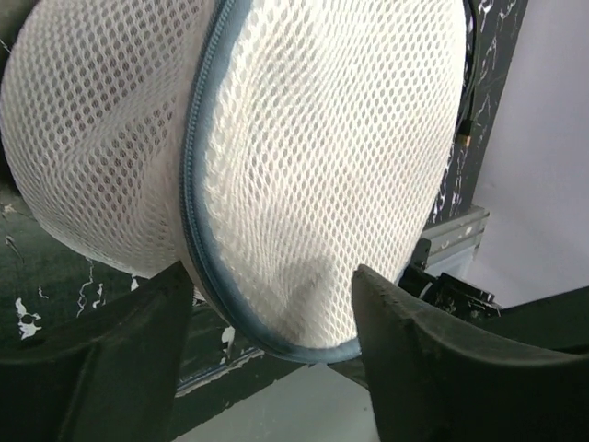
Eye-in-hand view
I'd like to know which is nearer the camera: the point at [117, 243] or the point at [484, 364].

The point at [484, 364]

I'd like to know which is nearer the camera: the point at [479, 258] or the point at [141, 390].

The point at [141, 390]

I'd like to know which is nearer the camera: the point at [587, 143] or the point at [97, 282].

The point at [97, 282]

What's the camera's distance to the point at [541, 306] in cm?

~19.2 centimetres

